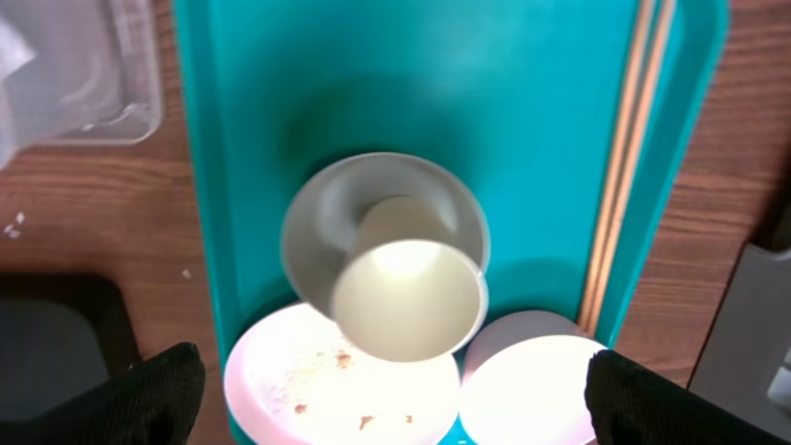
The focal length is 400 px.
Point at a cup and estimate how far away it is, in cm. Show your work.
Location: (410, 292)
Endpoints: (352, 341), (454, 239)
Apparent span = √((454 − 352)² + (341 − 239)²) = 144 px
Actual span ≈ 7.4 cm
Distance from the camera = focal length × actual span / apparent span = 400 × 7.4 / 144 = 20.6 cm
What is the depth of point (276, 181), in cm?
26.8
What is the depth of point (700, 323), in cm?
32.1
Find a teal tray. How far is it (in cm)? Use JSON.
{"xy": [471, 84], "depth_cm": 24.3}
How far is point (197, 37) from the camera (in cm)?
22.5
